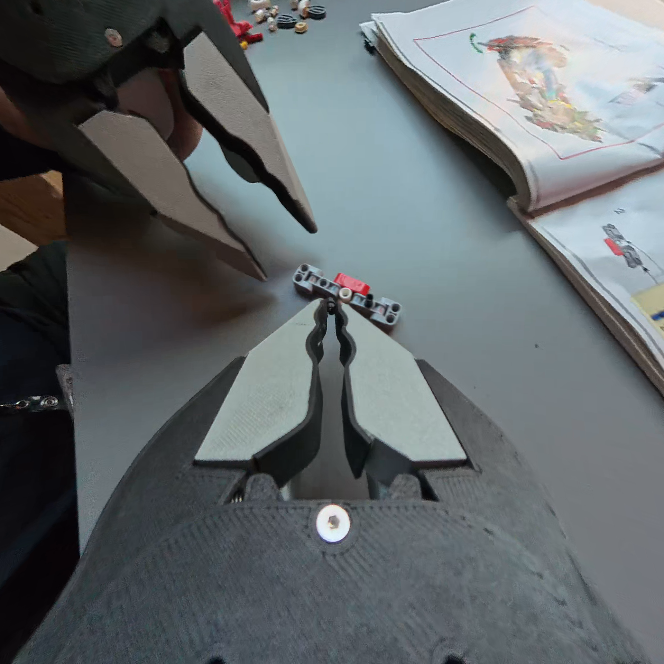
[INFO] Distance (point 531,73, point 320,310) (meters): 0.28
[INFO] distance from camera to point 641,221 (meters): 0.18
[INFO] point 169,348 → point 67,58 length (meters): 0.14
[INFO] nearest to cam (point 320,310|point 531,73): point 320,310
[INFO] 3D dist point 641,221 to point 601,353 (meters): 0.10
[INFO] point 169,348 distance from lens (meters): 0.18
